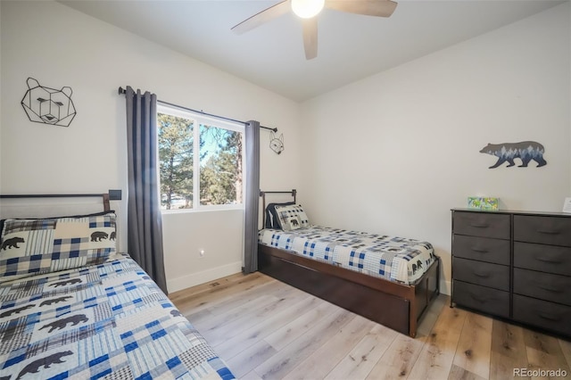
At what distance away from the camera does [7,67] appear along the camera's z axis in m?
1.65

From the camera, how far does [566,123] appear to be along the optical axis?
1.89 m

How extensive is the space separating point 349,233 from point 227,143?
81.3 inches

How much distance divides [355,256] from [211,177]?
6.51 ft

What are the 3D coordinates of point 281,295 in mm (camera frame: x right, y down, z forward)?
(-44, 1150, 2434)

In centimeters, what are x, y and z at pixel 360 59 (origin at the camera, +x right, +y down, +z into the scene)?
(90, -155, 266)

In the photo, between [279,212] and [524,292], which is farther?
[279,212]

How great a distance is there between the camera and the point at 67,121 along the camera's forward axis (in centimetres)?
188

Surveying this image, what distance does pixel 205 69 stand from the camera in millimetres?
2736

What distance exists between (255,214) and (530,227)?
2687 millimetres

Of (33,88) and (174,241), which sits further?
(174,241)

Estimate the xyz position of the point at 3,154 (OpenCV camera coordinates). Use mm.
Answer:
(-2062, -257, 1634)

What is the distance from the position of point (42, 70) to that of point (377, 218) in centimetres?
366

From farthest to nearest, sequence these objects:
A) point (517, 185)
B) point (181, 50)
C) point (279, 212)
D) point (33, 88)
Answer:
1. point (279, 212)
2. point (181, 50)
3. point (517, 185)
4. point (33, 88)

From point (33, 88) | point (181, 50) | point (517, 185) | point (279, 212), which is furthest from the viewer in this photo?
point (279, 212)

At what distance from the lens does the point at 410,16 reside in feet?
6.51

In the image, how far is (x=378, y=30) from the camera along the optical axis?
7.08 feet

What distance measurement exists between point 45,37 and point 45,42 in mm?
35

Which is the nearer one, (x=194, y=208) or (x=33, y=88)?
(x=33, y=88)

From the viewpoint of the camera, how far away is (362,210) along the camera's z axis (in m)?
3.17

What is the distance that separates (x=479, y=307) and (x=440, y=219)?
87cm

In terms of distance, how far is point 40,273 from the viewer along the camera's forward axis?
1.47m

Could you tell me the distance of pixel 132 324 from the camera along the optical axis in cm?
96
